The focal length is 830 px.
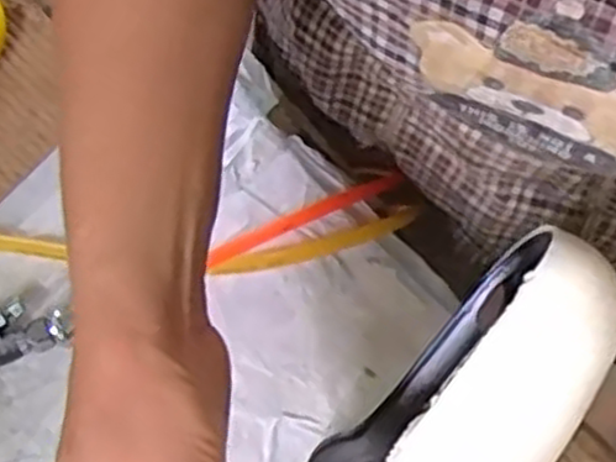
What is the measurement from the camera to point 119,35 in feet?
0.976

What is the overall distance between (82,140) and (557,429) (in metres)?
0.193

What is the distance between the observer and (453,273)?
60.3 cm

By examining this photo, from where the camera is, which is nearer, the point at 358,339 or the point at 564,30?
the point at 564,30

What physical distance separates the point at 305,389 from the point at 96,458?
22.2 centimetres

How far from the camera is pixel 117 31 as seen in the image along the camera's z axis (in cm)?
29.8

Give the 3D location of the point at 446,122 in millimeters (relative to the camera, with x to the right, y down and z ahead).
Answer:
(66, -53, 426)

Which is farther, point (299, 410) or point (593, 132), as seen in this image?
point (299, 410)

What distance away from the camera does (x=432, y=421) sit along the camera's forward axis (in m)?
0.310

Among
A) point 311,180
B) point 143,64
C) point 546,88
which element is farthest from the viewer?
point 311,180

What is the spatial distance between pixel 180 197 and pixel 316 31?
0.179 m

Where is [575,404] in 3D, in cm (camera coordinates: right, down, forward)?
(8.8, 5.8, 31.1)

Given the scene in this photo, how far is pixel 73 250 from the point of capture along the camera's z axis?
0.278 m

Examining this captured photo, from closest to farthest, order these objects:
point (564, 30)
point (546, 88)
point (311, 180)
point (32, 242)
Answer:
1. point (564, 30)
2. point (546, 88)
3. point (32, 242)
4. point (311, 180)

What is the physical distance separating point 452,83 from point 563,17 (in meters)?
0.059

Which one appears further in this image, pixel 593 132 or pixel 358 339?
pixel 358 339

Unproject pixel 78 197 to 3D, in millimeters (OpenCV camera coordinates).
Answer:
(-81, -12, 286)

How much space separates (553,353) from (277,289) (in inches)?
7.69

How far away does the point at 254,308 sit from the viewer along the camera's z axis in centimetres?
47.1

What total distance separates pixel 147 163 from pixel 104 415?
0.294 ft

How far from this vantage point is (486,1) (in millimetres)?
240

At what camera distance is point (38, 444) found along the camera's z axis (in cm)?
42.9

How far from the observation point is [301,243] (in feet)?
1.578
